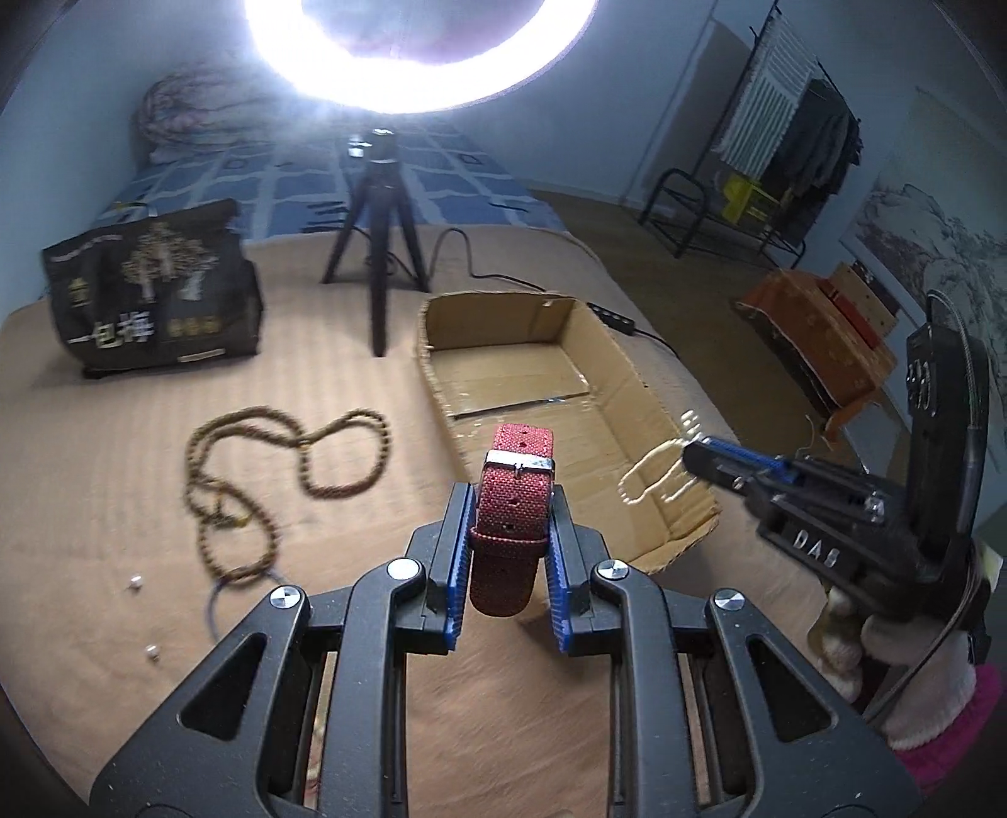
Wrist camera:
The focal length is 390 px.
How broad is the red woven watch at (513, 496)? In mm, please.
About 19 mm
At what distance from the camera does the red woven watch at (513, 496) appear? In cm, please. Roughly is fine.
About 10 cm
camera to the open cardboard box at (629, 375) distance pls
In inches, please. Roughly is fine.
About 13 in
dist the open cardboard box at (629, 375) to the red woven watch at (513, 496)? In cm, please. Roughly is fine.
About 26 cm
